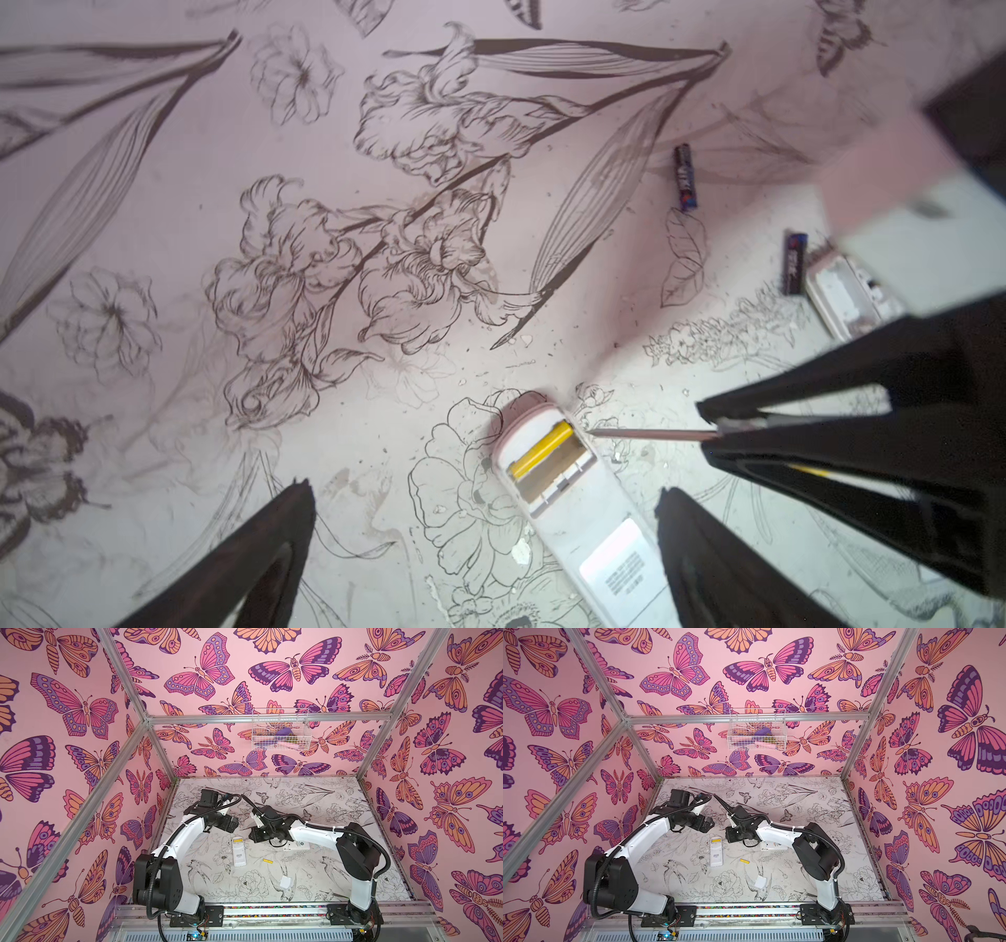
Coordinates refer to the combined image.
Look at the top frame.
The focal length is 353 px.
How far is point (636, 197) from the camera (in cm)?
24.4
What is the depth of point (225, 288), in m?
0.21
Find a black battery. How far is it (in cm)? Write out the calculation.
Position in the image: (686, 176)
Edge pixels: (680, 143), (688, 212)
Apparent size = sqrt((688 - 680)**2 + (212 - 143)**2) = 69 px
Physical size ~ 4.5 cm
Depth = focal length * physical size / apparent size = 353 * 4.5 / 69 = 23.0 cm
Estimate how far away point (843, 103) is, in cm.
26.9
